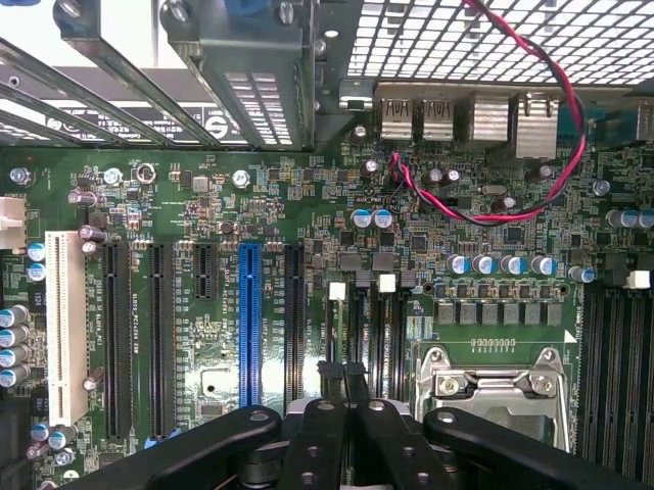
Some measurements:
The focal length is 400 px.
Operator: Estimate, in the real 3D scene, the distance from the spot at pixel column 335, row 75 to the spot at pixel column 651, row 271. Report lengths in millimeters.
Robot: Measured in 3D, the distance from the spot at pixel column 335, row 75 to the spot at pixel column 651, row 271 is 164 mm.
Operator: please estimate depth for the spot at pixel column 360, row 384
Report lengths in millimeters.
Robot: The estimated depth of the spot at pixel column 360, row 384 from the camera is 134 mm.
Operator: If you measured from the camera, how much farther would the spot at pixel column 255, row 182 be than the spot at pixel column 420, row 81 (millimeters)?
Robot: Compared with the spot at pixel column 420, row 81, the spot at pixel column 255, row 182 is farther from the lens by 35 mm.
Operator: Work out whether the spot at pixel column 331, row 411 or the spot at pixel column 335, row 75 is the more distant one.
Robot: Ranking the spot at pixel column 331, row 411 and the spot at pixel column 335, row 75 by depth, the farther comes out as the spot at pixel column 335, row 75.
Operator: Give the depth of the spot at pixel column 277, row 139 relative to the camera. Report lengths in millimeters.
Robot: The distance from the camera to the spot at pixel column 277, row 139 is 162 mm.
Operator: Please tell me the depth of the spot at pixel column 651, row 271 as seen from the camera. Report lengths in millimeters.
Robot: The range from the camera to the spot at pixel column 651, row 271 is 179 mm.
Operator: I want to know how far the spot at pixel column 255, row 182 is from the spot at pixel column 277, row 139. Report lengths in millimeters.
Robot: The spot at pixel column 277, row 139 lies at a distance from the spot at pixel column 255, row 182 of about 30 mm.
